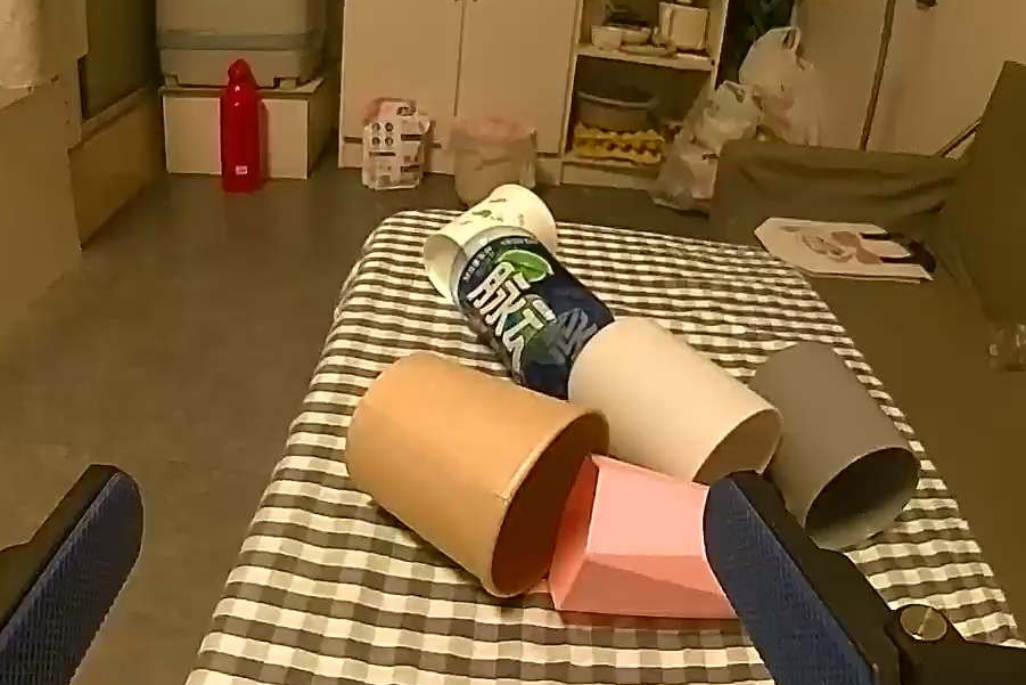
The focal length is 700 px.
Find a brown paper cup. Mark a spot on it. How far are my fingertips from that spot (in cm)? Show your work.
Where the fingertips would meet: pixel (419, 459), depth ≈ 13.1 cm
Brown paper cup: pixel (475, 461), depth ≈ 25.5 cm
Ahead = object depth - fingertip depth = 25.5 - 13.1 = 12.4 cm
Right of the fingertips ≈ 2.1 cm
Down from the fingertips ≈ 3.4 cm
Total distance = √(ahead² + right² + down²) = √(12.4² + 2.1² + 3.4²) = 13.0 cm
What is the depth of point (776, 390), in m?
0.340
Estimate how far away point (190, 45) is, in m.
1.962
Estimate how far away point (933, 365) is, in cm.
81.4
